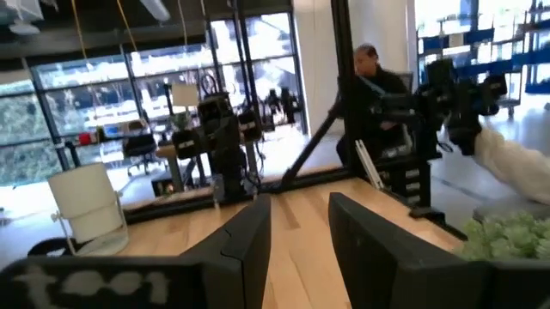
Operator: Depth check: is pixel (x=306, y=150) in front of pixel (x=512, y=49) from the camera's point of view? Answer yes or no.
Robot: yes
Operator: Pixel (x=34, y=287) or pixel (x=348, y=152): which one is farther away from the camera?
Robot: pixel (x=348, y=152)
Operator: Estimate the camera's range to pixel (x=42, y=57). [centimetres]
Robot: roughly 389.7 cm
Operator: Looking at this photo, what's the depth of pixel (x=393, y=170) (centimetres)?
Robot: roughly 83.1 cm
Operator: Report the depth value at pixel (x=380, y=193). [centimetres]
Robot: roughly 69.0 cm
